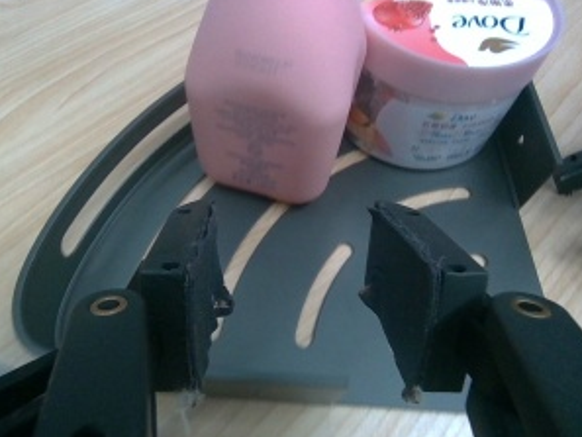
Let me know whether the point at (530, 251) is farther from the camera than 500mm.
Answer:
no
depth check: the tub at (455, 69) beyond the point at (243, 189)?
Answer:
no
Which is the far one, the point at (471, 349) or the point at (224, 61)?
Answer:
the point at (224, 61)
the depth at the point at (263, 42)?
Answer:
154mm
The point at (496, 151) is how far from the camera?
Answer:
250mm
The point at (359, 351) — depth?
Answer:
185mm
